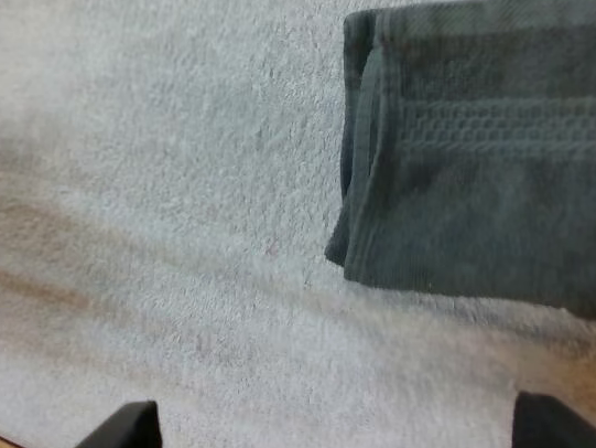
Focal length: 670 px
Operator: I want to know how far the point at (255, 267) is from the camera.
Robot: Roughly 0.371 m
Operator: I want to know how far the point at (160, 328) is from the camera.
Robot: Roughly 0.398 m
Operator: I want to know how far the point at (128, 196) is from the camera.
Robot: Roughly 0.412 m
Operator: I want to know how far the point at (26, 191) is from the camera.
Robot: Roughly 0.447 m
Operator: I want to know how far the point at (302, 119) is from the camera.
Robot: Roughly 0.366 m
